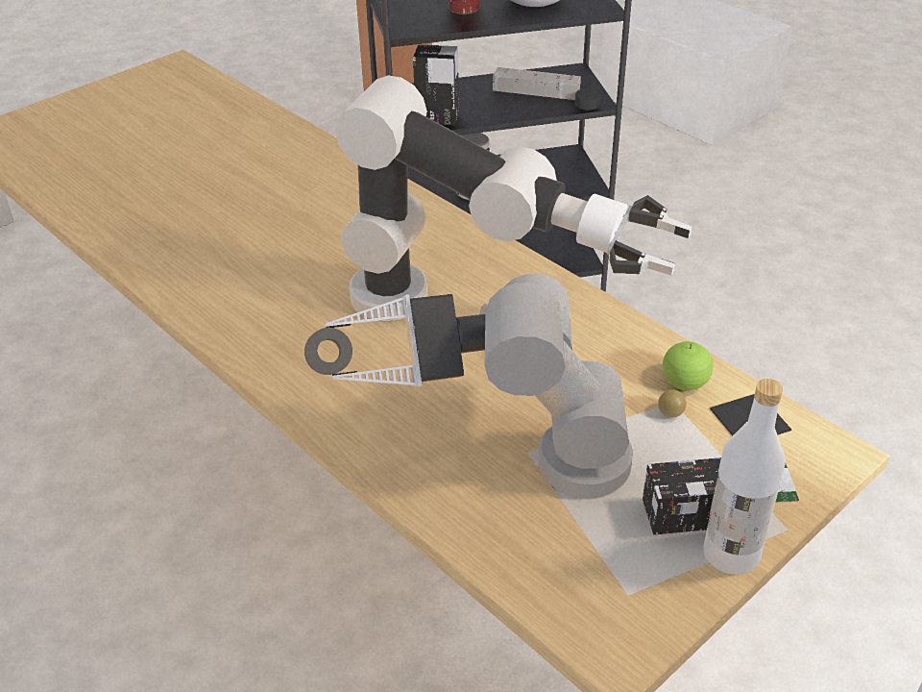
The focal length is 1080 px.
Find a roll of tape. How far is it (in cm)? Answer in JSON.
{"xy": [338, 340], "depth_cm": 144.5}
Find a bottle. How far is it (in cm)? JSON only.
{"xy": [746, 487], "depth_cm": 131.6}
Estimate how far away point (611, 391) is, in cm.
148.6
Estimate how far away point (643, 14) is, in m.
3.73
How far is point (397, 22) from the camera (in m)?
2.27
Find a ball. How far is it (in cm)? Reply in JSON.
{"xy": [671, 403], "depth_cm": 162.1}
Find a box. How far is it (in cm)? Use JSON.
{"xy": [680, 495], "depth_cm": 143.2}
